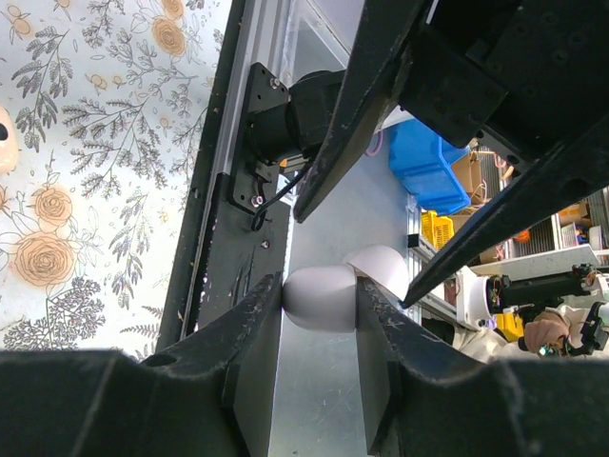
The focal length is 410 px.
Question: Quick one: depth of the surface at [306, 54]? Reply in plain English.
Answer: It's 646 mm away.

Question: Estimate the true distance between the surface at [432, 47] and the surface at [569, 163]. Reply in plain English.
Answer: My estimate is 69 mm.

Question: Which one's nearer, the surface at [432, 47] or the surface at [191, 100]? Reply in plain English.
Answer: It's the surface at [432, 47].

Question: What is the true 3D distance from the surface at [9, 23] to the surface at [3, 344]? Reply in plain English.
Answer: Somewhere around 236 mm.

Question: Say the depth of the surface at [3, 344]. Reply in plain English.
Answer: Maybe 284 mm.

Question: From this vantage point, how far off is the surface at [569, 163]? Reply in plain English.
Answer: The surface at [569, 163] sits about 125 mm away.

